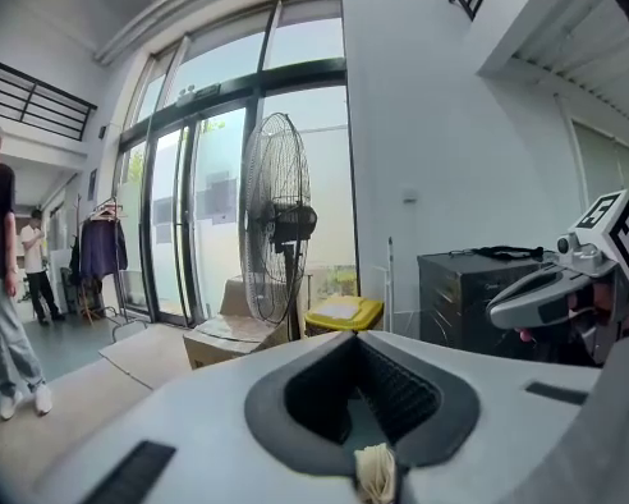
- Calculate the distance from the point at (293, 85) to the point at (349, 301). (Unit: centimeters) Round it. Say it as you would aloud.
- Two hundred five centimetres
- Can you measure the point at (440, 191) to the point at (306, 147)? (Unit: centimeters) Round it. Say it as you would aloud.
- One hundred nineteen centimetres
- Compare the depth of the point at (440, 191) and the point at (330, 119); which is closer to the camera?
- The point at (440, 191)
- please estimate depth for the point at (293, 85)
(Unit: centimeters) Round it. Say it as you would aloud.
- One hundred fifty-five centimetres
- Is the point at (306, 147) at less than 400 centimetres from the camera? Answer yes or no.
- Yes
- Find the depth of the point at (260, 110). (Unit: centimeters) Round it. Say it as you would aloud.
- One hundred sixty-four centimetres
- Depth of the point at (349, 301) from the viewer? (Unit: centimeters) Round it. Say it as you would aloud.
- One hundred twenty centimetres
